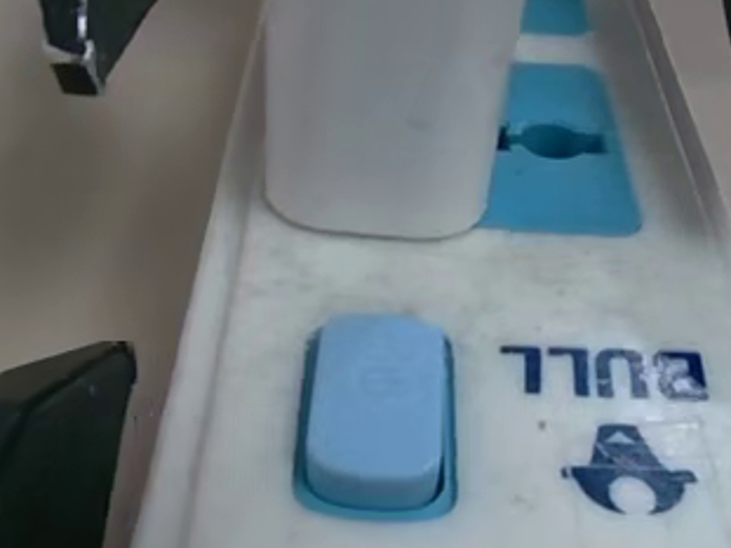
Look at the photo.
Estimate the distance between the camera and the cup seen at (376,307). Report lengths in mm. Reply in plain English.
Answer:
I'd need a view that shows the cup, and this one doesn't.
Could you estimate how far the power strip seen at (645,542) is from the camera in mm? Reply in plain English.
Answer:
73 millimetres, roughly.
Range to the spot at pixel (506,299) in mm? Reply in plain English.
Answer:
93 millimetres, roughly.
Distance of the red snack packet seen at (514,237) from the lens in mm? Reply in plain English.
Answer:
I don't see the red snack packet anywhere in the frame.
